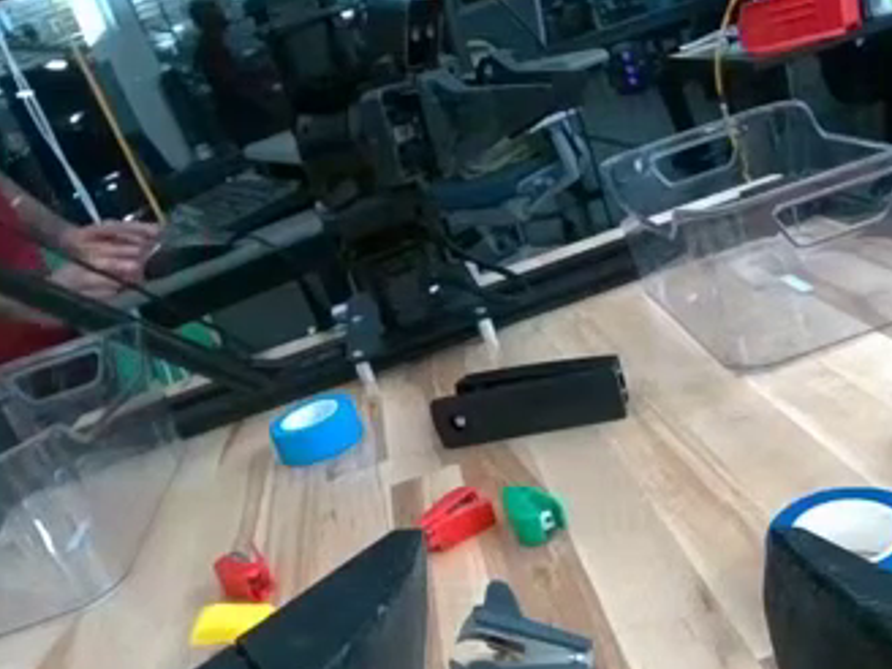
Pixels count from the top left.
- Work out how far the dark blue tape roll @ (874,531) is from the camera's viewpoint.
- Around 34.0 cm.
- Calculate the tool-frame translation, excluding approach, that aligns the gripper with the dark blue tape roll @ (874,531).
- Shift 12.5 cm to the right and 10.8 cm down.
